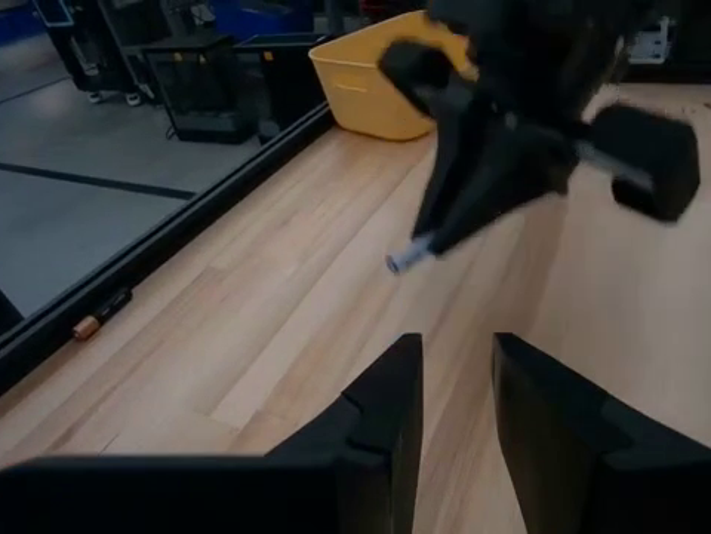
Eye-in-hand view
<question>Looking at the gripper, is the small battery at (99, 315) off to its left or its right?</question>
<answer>left</answer>
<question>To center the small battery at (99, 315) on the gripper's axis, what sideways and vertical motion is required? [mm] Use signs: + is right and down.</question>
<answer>(-214, 78)</answer>
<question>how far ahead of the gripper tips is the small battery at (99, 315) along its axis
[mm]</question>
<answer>187</answer>
